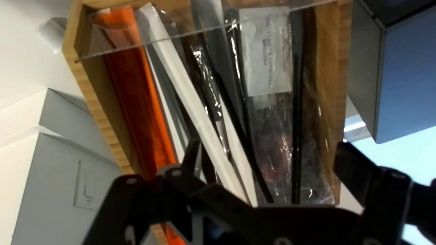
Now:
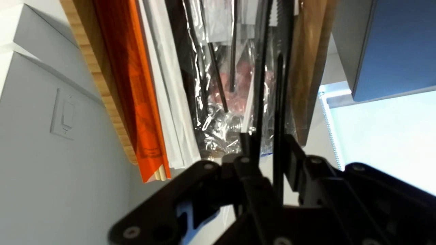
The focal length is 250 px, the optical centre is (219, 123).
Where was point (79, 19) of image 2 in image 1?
[109, 123]
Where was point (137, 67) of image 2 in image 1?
[161, 152]
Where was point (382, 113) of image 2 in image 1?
[404, 141]
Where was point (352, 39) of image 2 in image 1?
[362, 88]
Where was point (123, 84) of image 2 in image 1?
[149, 170]
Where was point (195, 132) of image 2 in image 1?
hidden
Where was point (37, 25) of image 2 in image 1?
[60, 105]
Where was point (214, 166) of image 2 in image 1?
on the gripper
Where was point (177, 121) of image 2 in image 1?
hidden
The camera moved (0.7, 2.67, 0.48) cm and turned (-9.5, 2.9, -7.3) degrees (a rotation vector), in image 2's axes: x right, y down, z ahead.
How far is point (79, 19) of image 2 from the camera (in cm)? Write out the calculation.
In image 1: (109, 123)
Lens distortion: small
Corrected for the turn = (109, 123) rotated by (9.5, -2.9, 7.3) degrees = (95, 65)
Disparity in y = 65 - 19 = 46 px
Pixels from centre = 65 - 123 = -58 px
Depth = (focal length * move down - pixels from centre * move ahead) / disparity = (250 * 2.67 - (-58) * 0.48) / 46 = (667.5 - (-27.84)) / 46 = 695.34 / 46 = 15.1 cm
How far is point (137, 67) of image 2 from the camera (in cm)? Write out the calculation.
In image 1: (161, 152)
Lens distortion: small
Corrected for the turn = (161, 152) rotated by (9.5, -2.9, 7.3) degrees = (147, 102)
Disparity in y = 102 - 67 = 35 px
Pixels from centre = 102 - 123 = -21 px
Depth = (focal length * move down - pixels from centre * move ahead) / disparity = (250 * 2.67 - (-21) * 0.48) / 35 = (667.5 - (-10.08)) / 35 = 677.58 / 35 = 19.4 cm
